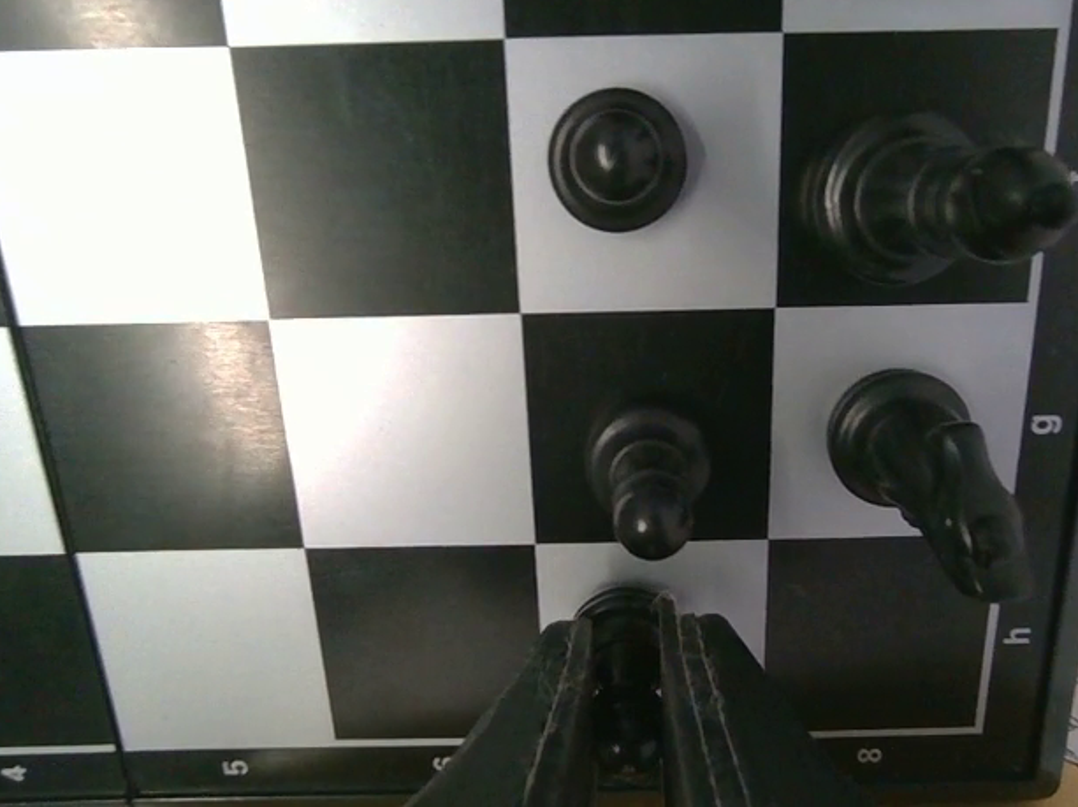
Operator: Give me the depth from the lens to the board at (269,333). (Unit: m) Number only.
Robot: 0.094
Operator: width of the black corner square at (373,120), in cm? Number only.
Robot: 3.1
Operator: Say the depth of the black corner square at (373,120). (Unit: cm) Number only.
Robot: 8.7
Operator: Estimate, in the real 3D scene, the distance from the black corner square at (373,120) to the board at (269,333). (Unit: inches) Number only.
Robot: 1.2
